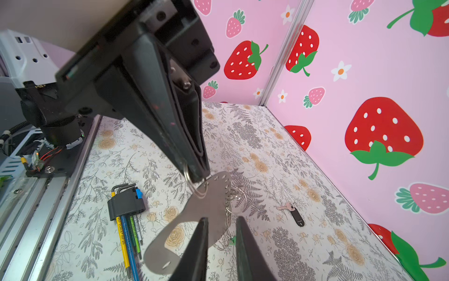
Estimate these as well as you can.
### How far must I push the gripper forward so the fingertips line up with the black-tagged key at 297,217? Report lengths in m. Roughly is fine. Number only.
0.21

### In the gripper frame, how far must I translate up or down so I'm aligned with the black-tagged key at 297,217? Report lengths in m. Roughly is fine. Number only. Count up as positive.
-0.27

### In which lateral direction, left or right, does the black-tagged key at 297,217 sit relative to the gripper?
right

